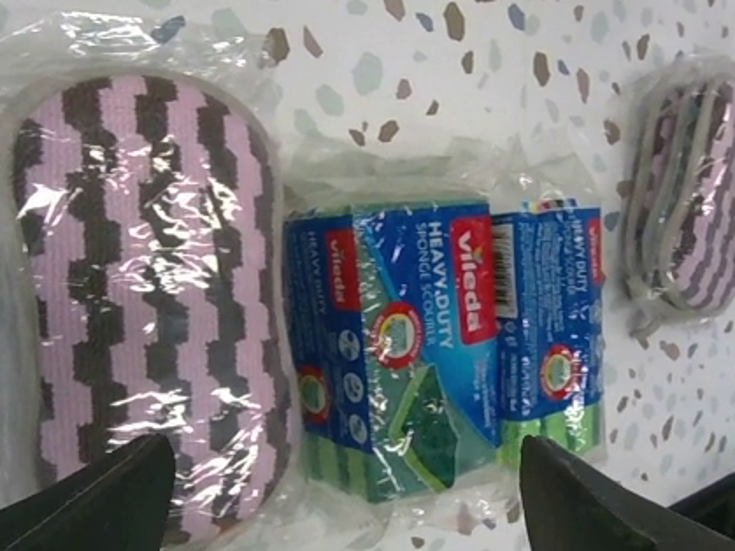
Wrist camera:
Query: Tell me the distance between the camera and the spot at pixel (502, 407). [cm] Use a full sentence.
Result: The spot at pixel (502, 407) lies at roughly 29.2 cm from the camera.
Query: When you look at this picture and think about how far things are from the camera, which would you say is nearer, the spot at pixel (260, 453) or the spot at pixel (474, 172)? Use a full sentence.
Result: When the spot at pixel (260, 453) and the spot at pixel (474, 172) are compared by distance to the camera, the closer is the spot at pixel (260, 453).
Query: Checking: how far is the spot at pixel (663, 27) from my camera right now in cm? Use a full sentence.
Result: From the lens, the spot at pixel (663, 27) is about 47.9 cm away.
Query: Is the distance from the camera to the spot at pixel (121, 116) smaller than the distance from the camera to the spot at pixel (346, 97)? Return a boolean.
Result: True
